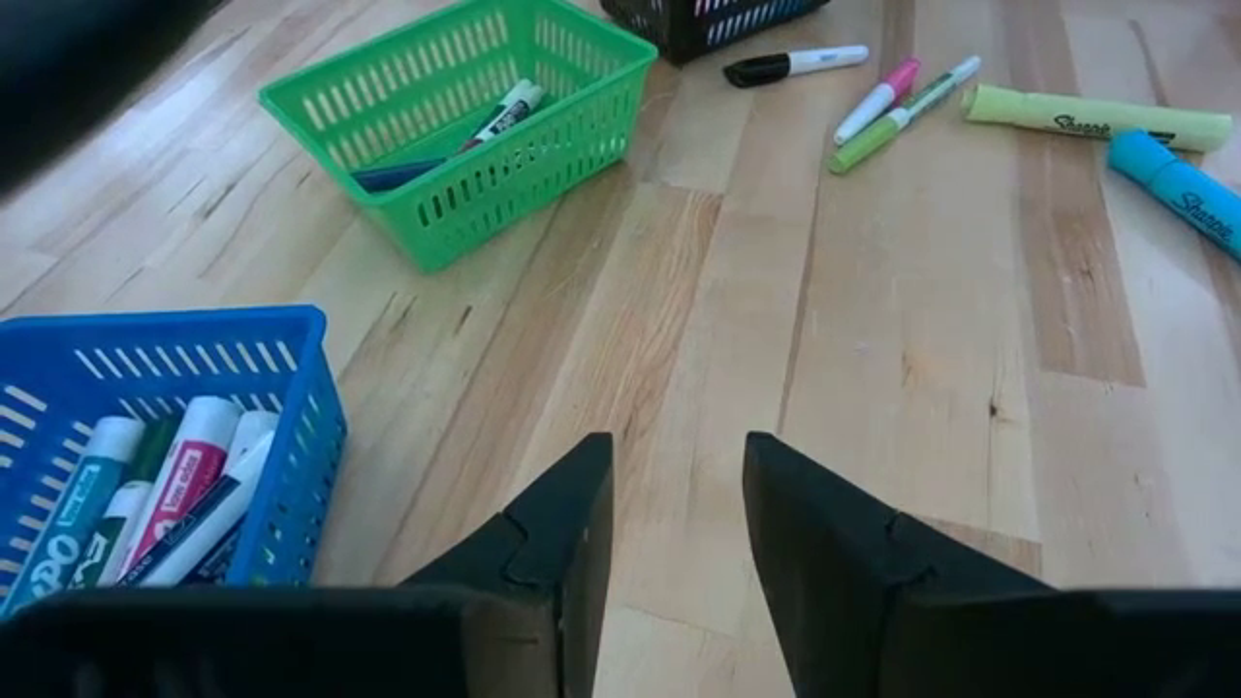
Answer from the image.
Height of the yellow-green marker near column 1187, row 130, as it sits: 1.5 centimetres.
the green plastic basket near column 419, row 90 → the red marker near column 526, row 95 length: 5.6 centimetres.
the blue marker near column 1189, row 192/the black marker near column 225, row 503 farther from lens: The blue marker.
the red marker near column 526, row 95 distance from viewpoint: 34.6 centimetres.
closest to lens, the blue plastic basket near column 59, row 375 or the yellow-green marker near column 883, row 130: The blue plastic basket.
